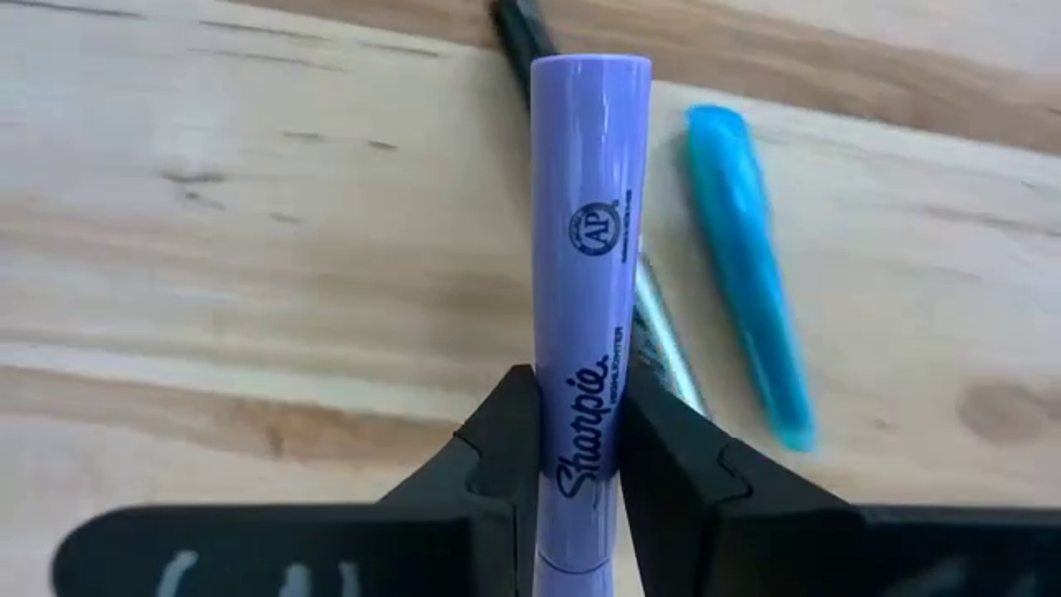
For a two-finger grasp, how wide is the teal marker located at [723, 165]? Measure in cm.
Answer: Best guess: 1.3 centimetres.
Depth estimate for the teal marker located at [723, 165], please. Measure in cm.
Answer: The depth is 11.3 centimetres.
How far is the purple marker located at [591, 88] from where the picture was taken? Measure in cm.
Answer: 7.1 centimetres, roughly.
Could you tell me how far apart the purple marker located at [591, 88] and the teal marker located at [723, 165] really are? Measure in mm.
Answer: It's about 53 millimetres.
